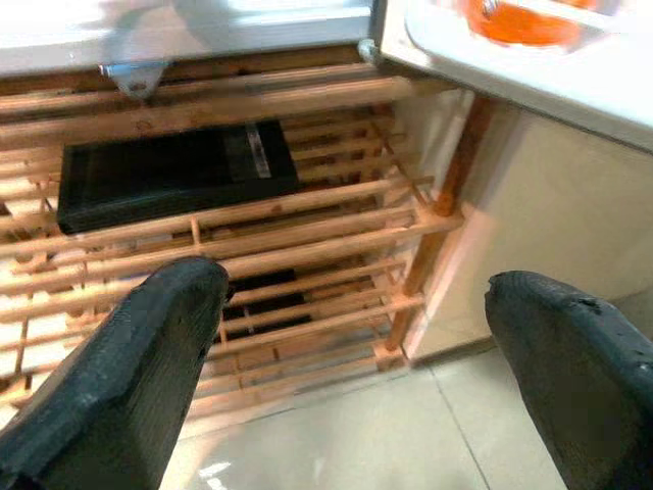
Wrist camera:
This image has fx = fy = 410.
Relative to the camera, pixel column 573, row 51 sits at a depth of 7.9 inches.
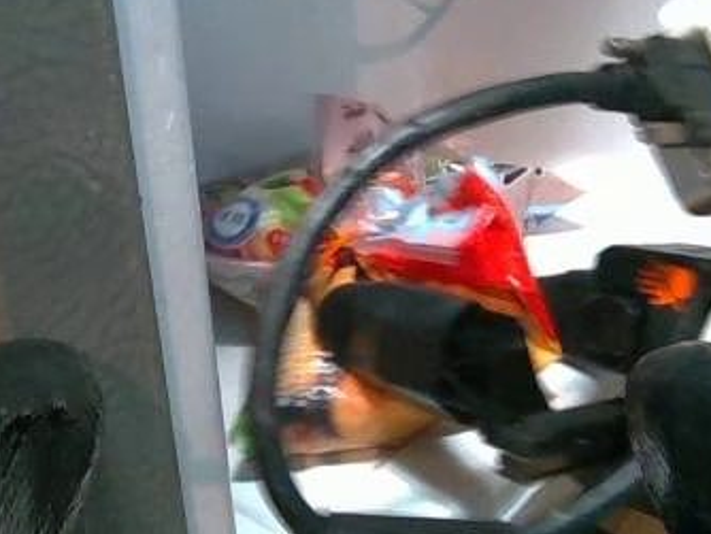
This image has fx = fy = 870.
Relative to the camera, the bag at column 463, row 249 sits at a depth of 9.1 inches.
